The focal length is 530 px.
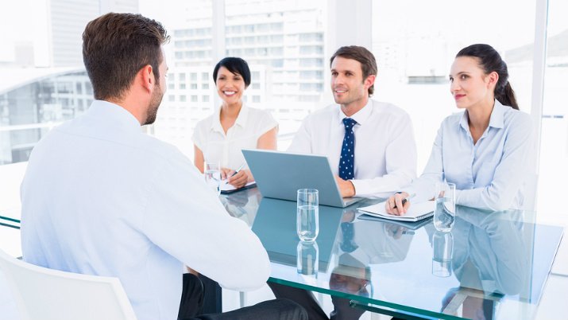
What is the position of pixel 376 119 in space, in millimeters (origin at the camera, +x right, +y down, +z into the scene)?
(489, -213, 2805)

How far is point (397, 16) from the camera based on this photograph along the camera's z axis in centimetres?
394

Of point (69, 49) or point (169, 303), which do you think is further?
point (69, 49)

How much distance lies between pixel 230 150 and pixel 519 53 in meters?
2.00

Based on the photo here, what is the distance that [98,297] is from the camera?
1045 millimetres

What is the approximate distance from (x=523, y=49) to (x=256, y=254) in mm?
2889

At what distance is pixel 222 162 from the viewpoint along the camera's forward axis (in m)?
3.34

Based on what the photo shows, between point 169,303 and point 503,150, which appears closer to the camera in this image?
point 169,303

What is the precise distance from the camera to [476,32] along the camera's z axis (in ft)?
11.9

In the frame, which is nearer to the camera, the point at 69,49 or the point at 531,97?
the point at 531,97

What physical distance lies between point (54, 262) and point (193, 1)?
4117mm

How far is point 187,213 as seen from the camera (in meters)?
1.17

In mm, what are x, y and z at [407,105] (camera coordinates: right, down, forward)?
(929, -411, 3992)

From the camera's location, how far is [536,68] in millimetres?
3418

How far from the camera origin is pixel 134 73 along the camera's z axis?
136 cm

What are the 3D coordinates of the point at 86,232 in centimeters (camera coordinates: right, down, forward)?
(-43, 16, 116)

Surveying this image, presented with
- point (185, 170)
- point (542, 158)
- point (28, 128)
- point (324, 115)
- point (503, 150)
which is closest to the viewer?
point (185, 170)

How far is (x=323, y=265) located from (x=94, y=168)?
667mm

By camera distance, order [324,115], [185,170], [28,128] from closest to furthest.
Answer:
[185,170]
[324,115]
[28,128]

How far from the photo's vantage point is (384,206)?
2.09 meters

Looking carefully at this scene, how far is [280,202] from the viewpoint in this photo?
7.37ft

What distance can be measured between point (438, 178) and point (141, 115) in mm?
1603

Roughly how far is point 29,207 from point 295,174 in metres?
1.05
